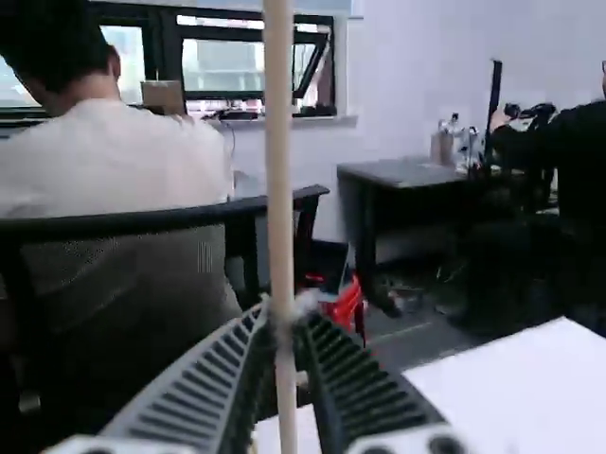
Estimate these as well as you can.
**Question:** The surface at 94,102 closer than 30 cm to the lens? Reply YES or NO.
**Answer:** NO

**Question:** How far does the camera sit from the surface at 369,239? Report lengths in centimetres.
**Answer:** Relative to the camera, the surface at 369,239 sits at a depth of 233.4 cm.

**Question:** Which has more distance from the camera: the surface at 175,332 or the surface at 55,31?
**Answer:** Looking at the surface at 55,31 and the surface at 175,332, the one further back is the surface at 175,332.

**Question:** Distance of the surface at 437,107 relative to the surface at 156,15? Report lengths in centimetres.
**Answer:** The distance from the surface at 156,15 to the surface at 437,107 is 151.9 cm.

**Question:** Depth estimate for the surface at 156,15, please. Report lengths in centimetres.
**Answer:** From the viewpoint of this photo, the surface at 156,15 is 179.9 cm away.

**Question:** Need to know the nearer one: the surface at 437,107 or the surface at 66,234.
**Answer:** Of the surface at 437,107 and the surface at 66,234, the lower depth value goes to the surface at 66,234.

